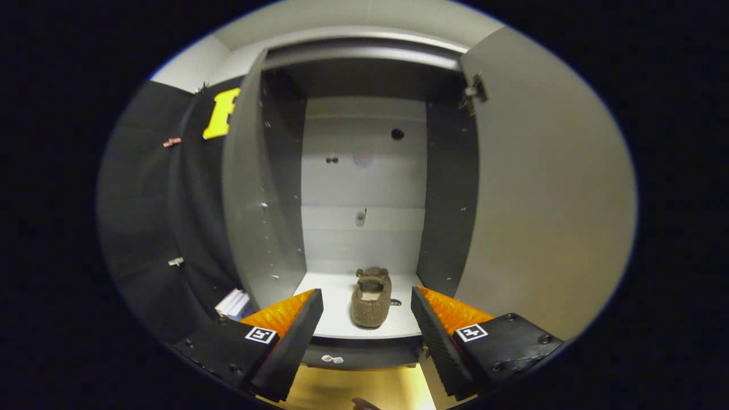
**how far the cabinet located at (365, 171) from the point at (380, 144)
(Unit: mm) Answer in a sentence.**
The point at (380, 144) lies at a distance from the cabinet located at (365, 171) of about 92 mm.

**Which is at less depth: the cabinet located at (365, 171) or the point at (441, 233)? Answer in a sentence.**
Between the point at (441, 233) and the cabinet located at (365, 171), the nearer to the camera turns out to be the point at (441, 233).

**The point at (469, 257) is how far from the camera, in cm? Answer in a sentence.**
The range from the camera to the point at (469, 257) is 26.2 cm.

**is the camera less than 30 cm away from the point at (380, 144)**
No

